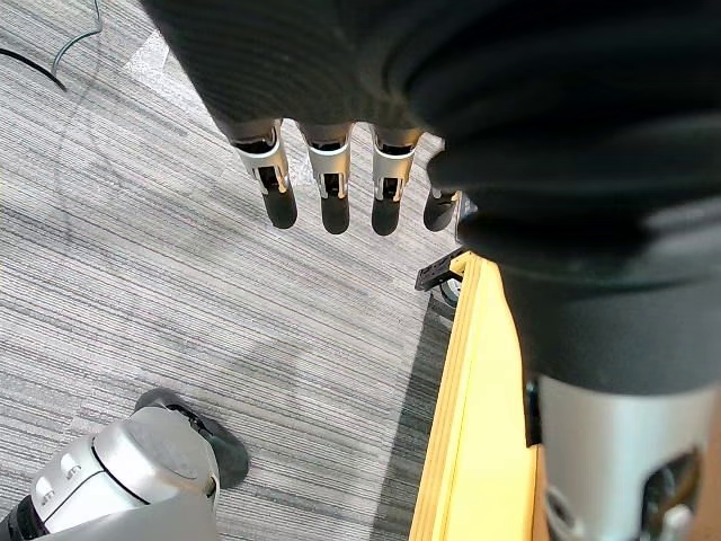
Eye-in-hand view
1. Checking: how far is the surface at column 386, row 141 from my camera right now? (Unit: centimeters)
11.2 cm
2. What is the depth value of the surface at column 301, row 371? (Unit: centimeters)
59.6 cm
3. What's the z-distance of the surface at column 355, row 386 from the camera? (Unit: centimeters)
63.2 cm
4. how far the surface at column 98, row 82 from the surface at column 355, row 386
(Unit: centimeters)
69.2 cm
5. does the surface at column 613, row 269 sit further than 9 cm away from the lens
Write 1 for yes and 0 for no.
0
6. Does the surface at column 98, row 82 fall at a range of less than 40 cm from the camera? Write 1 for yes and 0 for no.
0
